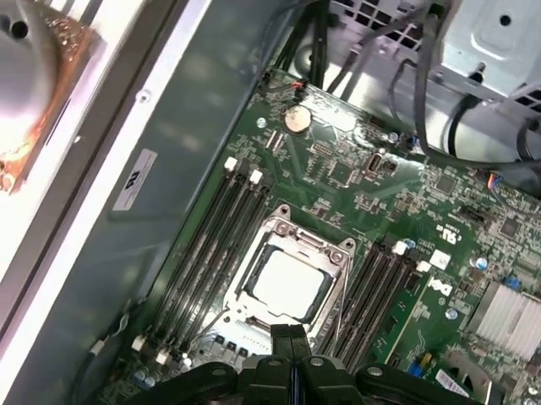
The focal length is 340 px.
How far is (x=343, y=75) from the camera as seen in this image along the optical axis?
27.1 centimetres

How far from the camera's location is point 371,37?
0.262 meters

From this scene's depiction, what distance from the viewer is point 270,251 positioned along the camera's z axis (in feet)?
0.822

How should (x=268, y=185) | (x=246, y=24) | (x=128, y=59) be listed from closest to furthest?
(x=128, y=59) < (x=246, y=24) < (x=268, y=185)

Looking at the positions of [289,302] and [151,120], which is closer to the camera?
[151,120]

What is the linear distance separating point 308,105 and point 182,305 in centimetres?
18.1

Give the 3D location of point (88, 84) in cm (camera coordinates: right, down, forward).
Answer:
(-15.4, -10.4, 28.5)

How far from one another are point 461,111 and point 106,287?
277 millimetres

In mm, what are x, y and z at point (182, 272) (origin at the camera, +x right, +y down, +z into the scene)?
(-66, 51, 256)

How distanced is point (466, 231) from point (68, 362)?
277 mm

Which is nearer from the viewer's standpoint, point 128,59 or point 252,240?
point 128,59

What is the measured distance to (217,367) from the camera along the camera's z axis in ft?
0.341

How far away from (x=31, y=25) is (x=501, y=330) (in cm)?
42.7

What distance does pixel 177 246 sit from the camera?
0.257 meters

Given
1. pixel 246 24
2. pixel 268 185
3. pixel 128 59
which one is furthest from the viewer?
pixel 268 185

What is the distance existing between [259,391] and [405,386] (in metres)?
0.044

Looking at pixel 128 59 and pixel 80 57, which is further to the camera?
pixel 80 57

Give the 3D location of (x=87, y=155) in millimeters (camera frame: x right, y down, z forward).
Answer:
(-58, -16, 107)

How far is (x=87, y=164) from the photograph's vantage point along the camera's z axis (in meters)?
0.107

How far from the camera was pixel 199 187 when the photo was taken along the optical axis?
0.253m

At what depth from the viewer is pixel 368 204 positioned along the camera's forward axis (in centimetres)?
25.4

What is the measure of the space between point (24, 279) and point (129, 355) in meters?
0.179

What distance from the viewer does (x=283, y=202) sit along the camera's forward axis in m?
0.256
